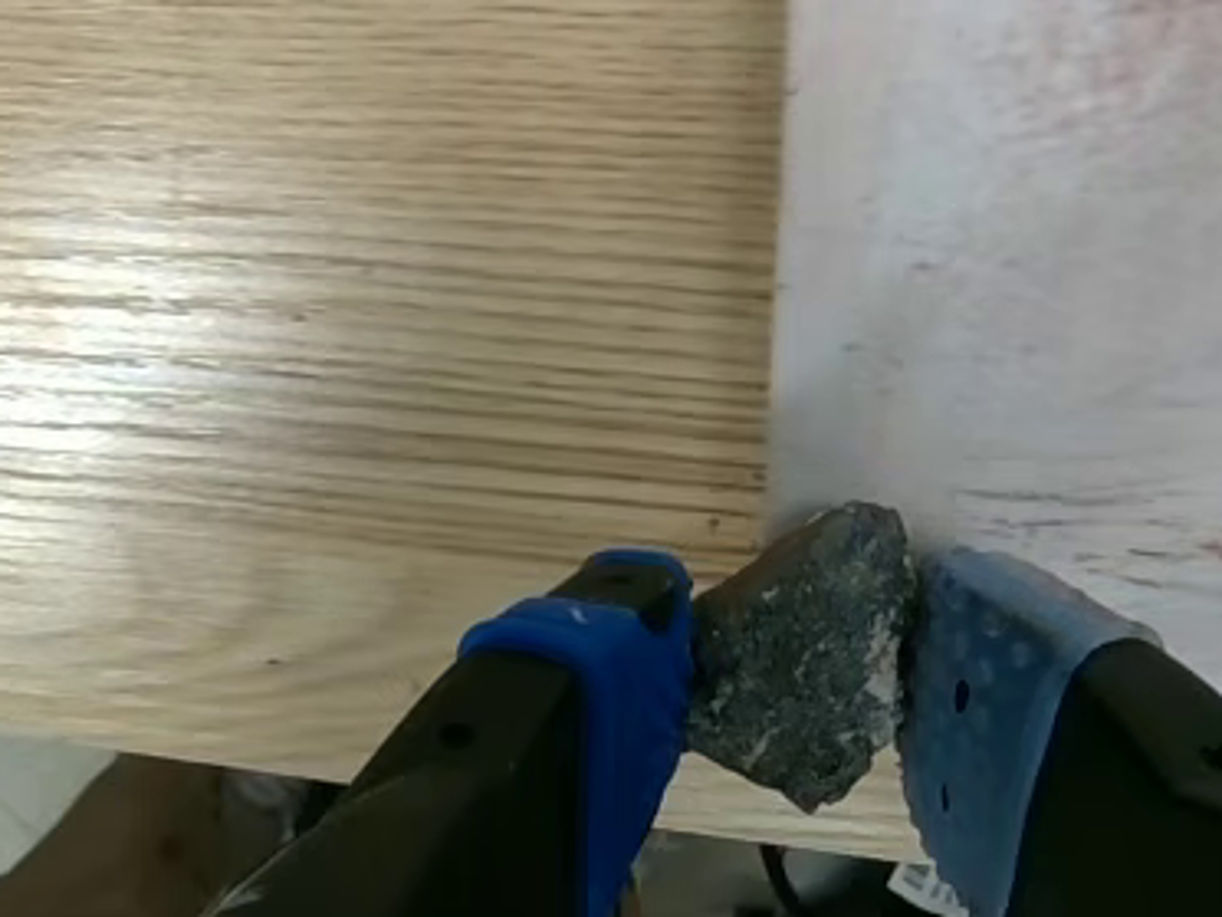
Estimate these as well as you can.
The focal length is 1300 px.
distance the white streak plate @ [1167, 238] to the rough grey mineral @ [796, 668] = 6 cm
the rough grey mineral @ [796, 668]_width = 2 cm
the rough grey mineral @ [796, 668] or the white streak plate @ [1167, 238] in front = the white streak plate
